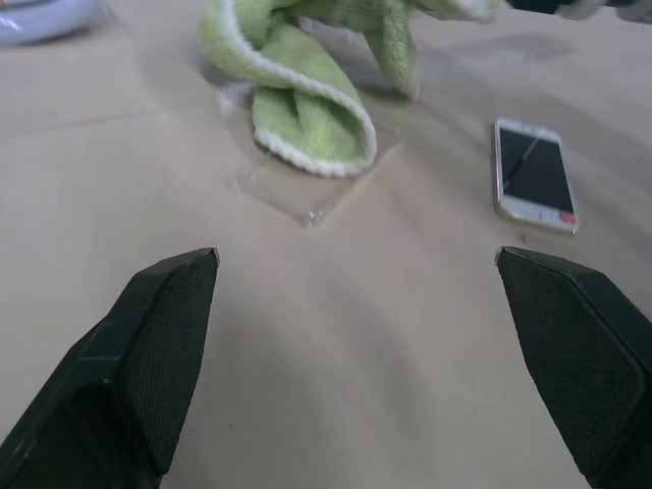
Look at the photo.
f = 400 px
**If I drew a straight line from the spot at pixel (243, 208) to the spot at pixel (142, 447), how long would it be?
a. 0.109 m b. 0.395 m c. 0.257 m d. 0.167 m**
d

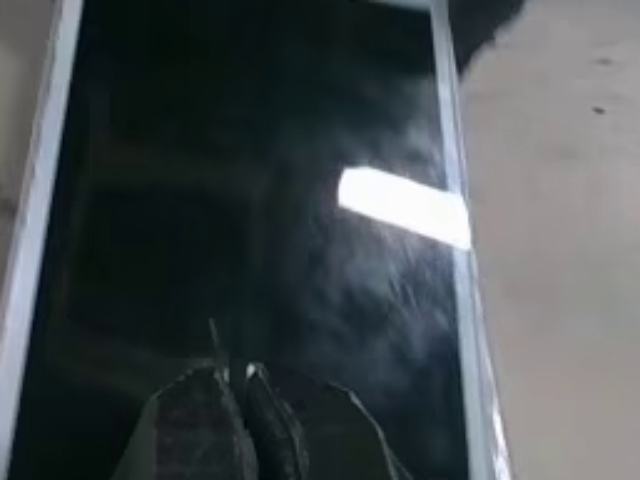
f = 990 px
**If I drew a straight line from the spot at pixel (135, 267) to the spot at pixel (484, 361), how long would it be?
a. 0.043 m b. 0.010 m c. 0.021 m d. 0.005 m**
a

